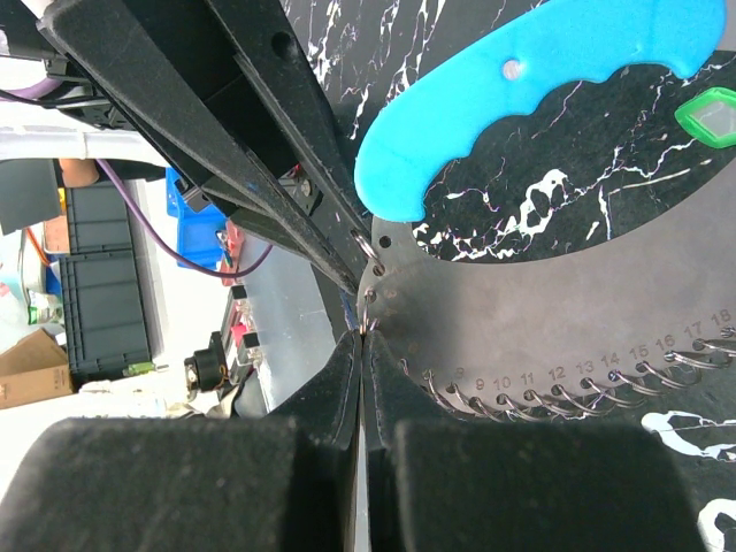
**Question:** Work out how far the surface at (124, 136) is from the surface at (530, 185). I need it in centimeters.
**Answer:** 38.1 cm or so.

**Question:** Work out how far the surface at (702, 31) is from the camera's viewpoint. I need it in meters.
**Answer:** Roughly 0.128 m.

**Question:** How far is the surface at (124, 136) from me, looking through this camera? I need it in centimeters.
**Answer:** It's 43.1 cm away.

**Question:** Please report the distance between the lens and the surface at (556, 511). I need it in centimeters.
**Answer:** About 2.9 cm.

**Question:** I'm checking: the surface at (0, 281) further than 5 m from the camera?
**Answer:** no

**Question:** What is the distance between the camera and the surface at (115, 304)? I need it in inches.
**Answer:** The depth is 75.3 in.

